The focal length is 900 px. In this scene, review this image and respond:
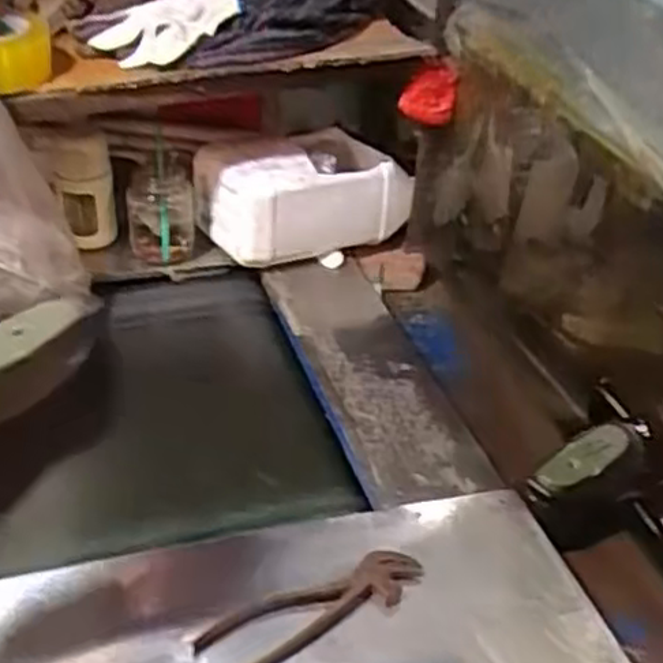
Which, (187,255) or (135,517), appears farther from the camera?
(187,255)

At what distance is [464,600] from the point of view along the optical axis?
75.5 centimetres

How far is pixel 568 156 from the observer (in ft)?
3.40

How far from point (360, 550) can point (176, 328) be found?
42.4 centimetres

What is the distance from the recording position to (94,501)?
810 millimetres

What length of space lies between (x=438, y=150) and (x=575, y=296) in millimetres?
258

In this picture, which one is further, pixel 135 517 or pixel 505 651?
pixel 135 517

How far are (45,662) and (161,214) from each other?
61.2 cm

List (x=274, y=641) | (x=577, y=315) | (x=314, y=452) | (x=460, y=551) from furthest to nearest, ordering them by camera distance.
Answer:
1. (x=577, y=315)
2. (x=314, y=452)
3. (x=460, y=551)
4. (x=274, y=641)

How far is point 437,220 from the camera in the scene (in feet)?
4.01

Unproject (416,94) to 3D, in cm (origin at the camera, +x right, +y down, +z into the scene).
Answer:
(9.8, -27.2, 104.1)

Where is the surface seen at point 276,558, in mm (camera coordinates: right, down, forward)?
(-47, 194, 762)

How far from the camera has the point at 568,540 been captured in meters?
0.95

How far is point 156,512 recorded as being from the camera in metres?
0.82

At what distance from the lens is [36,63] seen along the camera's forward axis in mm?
907

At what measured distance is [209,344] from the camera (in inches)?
41.44

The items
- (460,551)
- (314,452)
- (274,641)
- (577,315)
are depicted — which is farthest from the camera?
(577,315)

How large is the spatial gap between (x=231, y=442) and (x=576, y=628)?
372 mm

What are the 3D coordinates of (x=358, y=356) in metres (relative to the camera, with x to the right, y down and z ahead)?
(0.031, 0.030, 1.048)

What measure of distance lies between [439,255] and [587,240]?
0.24m

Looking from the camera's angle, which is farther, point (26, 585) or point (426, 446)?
point (426, 446)

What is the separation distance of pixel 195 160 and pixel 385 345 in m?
0.38

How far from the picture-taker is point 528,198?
3.506 ft
